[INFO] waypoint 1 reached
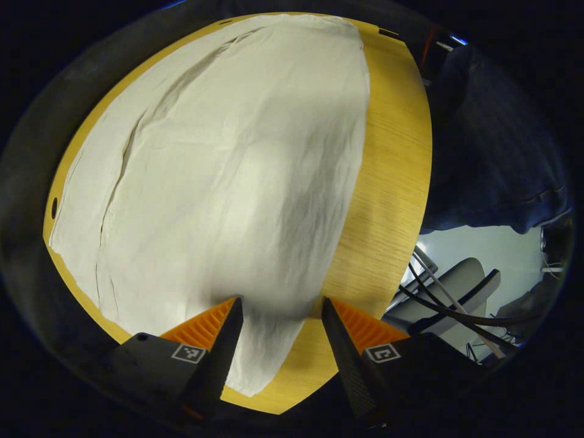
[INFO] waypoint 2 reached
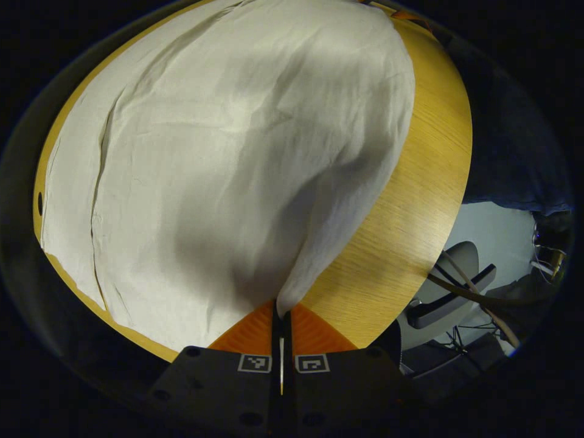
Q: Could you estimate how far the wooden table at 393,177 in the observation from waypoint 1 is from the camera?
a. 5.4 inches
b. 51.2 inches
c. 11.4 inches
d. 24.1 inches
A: a
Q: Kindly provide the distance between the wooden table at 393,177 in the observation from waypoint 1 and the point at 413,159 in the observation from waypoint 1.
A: 1.3 inches
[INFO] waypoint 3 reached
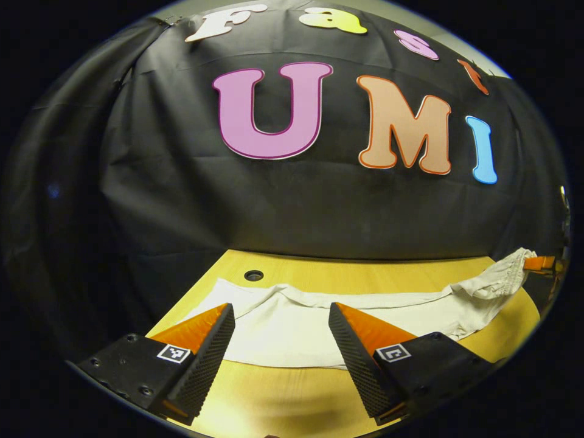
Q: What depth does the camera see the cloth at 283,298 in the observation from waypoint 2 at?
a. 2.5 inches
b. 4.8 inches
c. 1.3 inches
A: b
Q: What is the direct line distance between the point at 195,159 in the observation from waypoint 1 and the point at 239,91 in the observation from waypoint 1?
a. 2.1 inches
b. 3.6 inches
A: b
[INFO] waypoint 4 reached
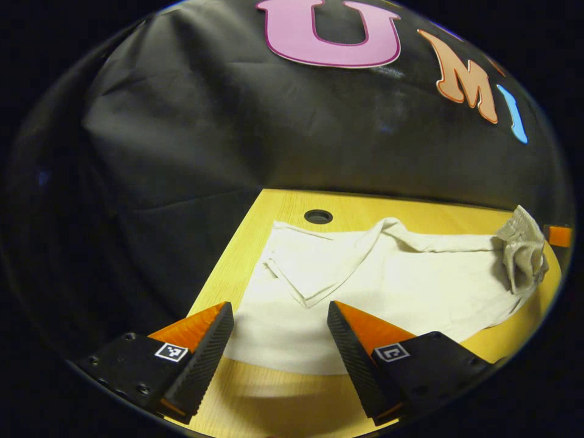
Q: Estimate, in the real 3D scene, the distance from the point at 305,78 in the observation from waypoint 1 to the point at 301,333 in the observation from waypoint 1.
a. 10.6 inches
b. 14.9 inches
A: a
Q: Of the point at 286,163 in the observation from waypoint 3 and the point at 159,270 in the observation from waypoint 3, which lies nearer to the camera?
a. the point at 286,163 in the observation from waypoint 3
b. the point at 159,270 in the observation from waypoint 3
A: a
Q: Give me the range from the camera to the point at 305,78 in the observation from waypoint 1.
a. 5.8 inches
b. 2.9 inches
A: a
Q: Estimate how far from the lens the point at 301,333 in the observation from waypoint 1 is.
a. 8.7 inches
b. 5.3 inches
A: b
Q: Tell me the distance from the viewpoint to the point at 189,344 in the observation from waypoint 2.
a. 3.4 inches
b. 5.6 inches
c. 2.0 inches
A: b
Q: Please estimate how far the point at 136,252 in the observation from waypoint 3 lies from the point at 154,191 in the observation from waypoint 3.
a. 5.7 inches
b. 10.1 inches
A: b
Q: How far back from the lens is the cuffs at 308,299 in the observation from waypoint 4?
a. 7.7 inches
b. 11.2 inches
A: a
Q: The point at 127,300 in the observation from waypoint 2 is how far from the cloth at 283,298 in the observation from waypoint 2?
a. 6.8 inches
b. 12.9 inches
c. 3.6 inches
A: a
